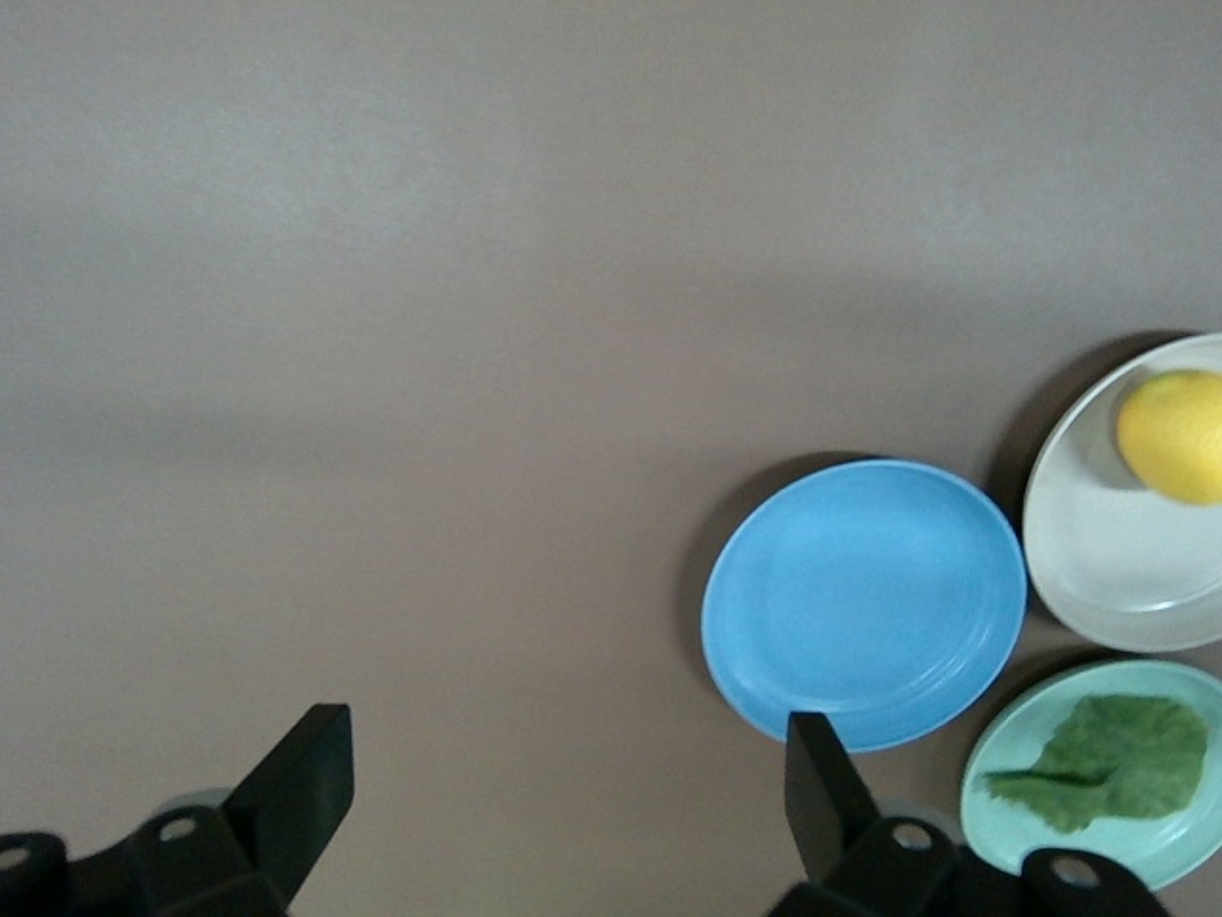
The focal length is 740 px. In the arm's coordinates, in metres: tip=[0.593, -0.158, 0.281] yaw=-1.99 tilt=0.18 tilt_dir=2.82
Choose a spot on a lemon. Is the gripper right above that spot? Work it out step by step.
Lemon: at (1171, 434)
Spot straight below the gripper: (589, 442)
Error right in the image ~ 0.308 m
Error up in the image ~ 0.010 m
Image right, in the arm's axes = (cos(yaw), sin(yaw)) = (cos(-1.99), sin(-1.99)) = (-0.407, -0.913)
Image up, in the arm's axes = (-sin(yaw), cos(yaw)) = (0.913, -0.407)
Move = error right * image right + error up * image up = 0.308 * (-0.407, -0.913) + 0.010 * (0.913, -0.407) = (-0.116, -0.285) m
New position = tip + move = (0.593, -0.158) + (-0.116, -0.285) = (0.477, -0.443) m
Distance to move = sqrt((-0.116)**2 + (-0.285)**2) = 0.308 m
Lined up (within 0.02 m)? 0.308 >= 0.02, so no
